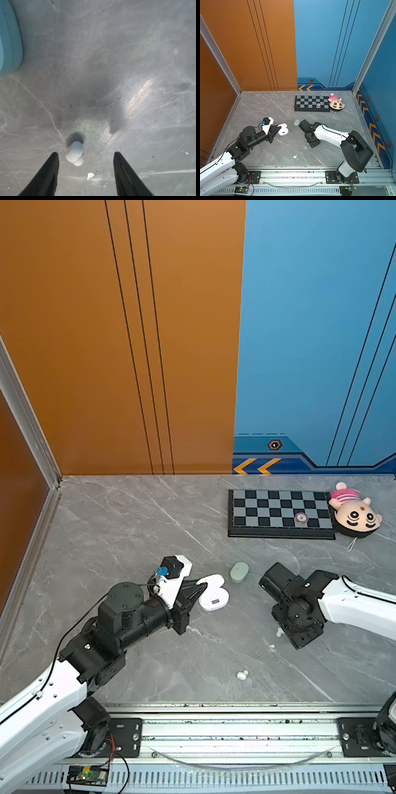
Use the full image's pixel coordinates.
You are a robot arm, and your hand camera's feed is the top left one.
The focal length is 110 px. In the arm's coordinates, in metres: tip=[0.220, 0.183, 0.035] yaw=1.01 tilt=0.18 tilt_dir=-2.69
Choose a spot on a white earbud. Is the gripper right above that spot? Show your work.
White earbud: at (75, 152)
Where the gripper would land: (88, 137)
Offset right in the image: about -0.011 m
Offset up in the image: about -0.008 m
Image right, in the arm's axes = (cos(yaw), sin(yaw)) = (cos(1.01), sin(1.01)) = (0.532, 0.847)
Image up, in the arm's axes = (-sin(yaw), cos(yaw)) = (-0.847, 0.532)
Move = offset right * image right + offset up * image up = -0.011 * (0.532, 0.847) + (-0.008) * (-0.847, 0.532) = (0.001, -0.014) m
Target = tip + move = (0.220, 0.183) + (0.001, -0.014) = (0.221, 0.169) m
Distance to move = sqrt(0.001^2 + (-0.014)^2) = 0.014 m
Lined up (within 0.02 m)? 0.014 < 0.02, so yes
